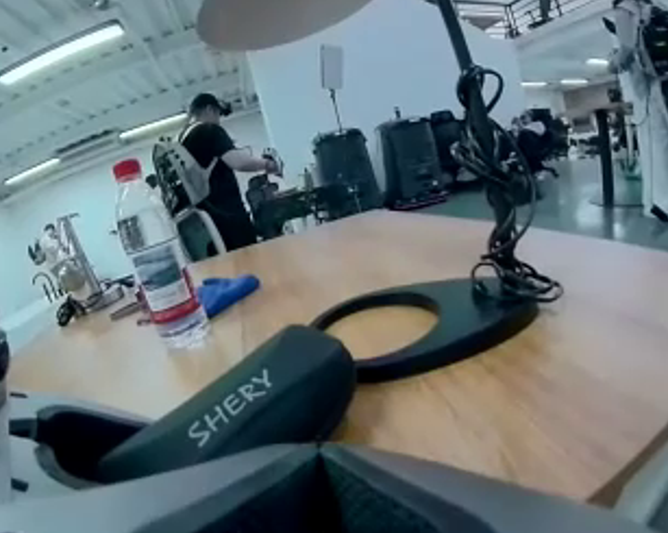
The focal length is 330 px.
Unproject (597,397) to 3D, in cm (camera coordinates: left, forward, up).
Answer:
(-15.5, 15.7, -7.4)

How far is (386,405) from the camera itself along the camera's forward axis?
20.3cm

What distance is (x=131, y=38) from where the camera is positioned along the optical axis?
2.63 metres

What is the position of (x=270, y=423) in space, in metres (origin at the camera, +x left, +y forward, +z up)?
(0.028, 0.139, -0.072)

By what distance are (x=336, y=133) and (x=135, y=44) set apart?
7.754 feet

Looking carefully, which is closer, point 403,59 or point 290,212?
point 290,212

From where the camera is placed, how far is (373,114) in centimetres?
375.5

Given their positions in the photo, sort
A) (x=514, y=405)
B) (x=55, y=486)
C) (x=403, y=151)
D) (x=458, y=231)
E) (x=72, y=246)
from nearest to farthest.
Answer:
(x=55, y=486), (x=514, y=405), (x=458, y=231), (x=72, y=246), (x=403, y=151)

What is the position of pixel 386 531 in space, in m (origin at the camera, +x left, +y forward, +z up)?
(-0.014, 0.067, -0.065)

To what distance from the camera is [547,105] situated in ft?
14.71

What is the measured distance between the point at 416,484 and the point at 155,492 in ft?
0.20

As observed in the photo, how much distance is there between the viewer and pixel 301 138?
132.07 inches

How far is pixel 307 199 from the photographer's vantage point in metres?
1.96

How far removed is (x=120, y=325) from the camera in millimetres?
519

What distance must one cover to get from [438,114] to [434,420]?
442.0 cm

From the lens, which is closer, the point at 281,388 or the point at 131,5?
the point at 281,388

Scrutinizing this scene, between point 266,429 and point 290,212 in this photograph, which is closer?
point 266,429

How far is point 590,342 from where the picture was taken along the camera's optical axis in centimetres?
20.4

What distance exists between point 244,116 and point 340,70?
232.5 cm

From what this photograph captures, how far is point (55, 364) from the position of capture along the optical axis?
401mm

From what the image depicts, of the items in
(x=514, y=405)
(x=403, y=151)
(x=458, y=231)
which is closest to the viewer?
(x=514, y=405)

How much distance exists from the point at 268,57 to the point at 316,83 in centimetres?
58.0

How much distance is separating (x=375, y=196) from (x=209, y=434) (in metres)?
3.59
